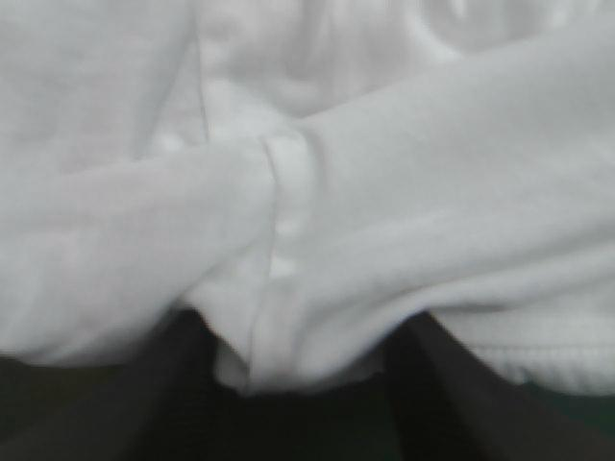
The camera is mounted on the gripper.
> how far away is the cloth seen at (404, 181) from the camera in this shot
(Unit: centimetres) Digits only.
11
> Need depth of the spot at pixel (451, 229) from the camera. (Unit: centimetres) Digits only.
11
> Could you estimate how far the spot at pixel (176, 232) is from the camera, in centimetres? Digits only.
12
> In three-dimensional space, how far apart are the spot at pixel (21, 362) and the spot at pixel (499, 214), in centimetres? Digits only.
12
